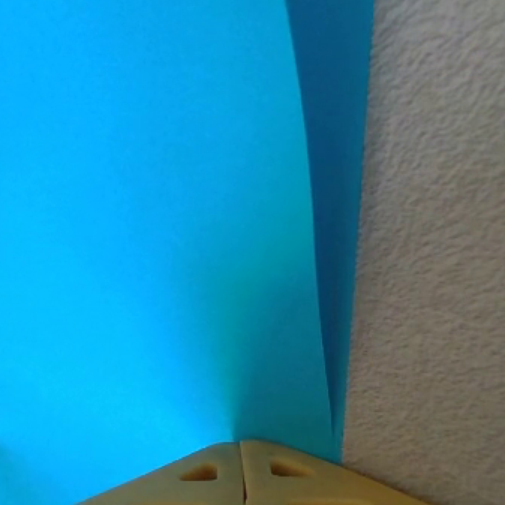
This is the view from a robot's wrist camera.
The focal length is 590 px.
I need to line up with the teal paper near (x=95, y=71). How far sideways in cm? Round it. Reply in plain English.
Just about 2 centimetres to the left.

What's the approach-axis offset to the teal paper near (x=95, y=71) from the fingertips in cm? Round it. Reply in plain English.
Close to 1 centimetre.

